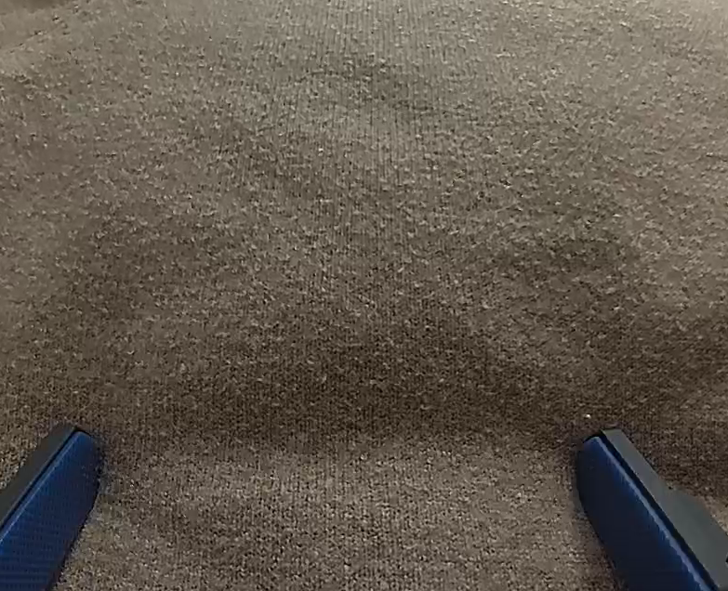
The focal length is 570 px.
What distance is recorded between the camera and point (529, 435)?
0.098 meters

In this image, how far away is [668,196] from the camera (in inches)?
4.78

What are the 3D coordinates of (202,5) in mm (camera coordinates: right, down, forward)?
(-51, -93, 163)

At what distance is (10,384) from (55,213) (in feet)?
0.134

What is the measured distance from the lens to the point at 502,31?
15.8 centimetres

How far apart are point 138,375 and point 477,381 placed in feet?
0.203

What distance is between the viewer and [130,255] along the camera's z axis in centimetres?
11.0

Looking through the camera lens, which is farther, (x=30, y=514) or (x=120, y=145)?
(x=120, y=145)

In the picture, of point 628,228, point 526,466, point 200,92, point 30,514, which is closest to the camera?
point 30,514

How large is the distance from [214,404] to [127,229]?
0.044 meters

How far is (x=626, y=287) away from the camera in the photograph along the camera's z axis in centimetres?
10.9

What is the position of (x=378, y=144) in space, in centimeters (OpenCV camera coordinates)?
(0.4, -3.4, 12.8)

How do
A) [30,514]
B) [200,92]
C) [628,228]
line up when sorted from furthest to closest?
1. [200,92]
2. [628,228]
3. [30,514]

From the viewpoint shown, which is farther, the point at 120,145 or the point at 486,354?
the point at 120,145

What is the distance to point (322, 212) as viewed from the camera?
0.384ft

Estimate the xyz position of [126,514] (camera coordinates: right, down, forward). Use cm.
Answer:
(-4.1, 3.9, 8.9)

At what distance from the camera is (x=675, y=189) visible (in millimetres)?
123

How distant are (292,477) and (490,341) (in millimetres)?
43

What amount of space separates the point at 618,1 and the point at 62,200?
191 millimetres

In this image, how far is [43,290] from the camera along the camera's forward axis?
106 mm

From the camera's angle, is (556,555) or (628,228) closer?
(556,555)

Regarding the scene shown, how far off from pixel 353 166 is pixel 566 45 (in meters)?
0.085

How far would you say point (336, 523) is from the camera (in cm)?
8.8
